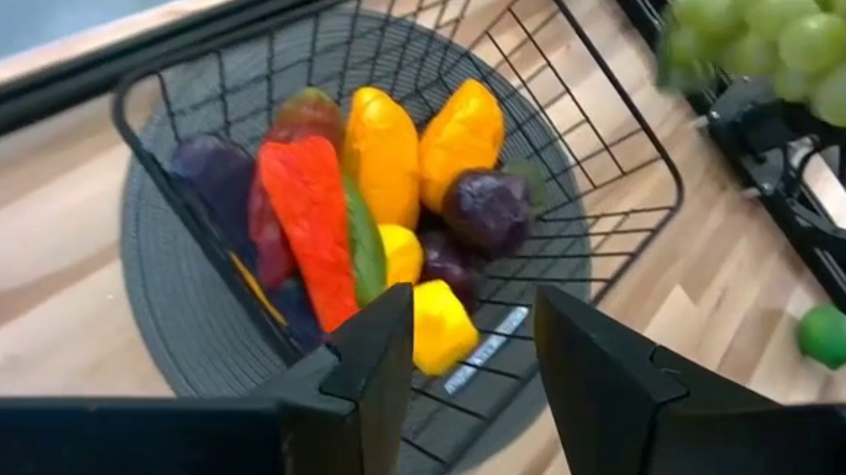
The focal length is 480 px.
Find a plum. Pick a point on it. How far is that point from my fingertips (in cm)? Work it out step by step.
Where the fingertips would meet: at (482, 307), depth ~ 11.0 cm
Plum: at (485, 206), depth ~ 30.2 cm
Forward = object depth - fingertip depth = 30.2 - 11.0 = 19.2 cm
Right of the fingertips ~ 2.0 cm
Down from the fingertips ~ -3.1 cm
Total distance = sqrt(forward**2 + right**2 + down**2) = sqrt(19.2**2 + 2.0**2 + (-3.1)**2) = 19.6 cm
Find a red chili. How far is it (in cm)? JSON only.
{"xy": [297, 164], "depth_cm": 20.8}
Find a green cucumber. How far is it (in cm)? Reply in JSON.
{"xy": [368, 257], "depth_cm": 23.5}
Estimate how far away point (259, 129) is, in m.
0.339
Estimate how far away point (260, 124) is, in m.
0.341
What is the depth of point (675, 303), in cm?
47.7
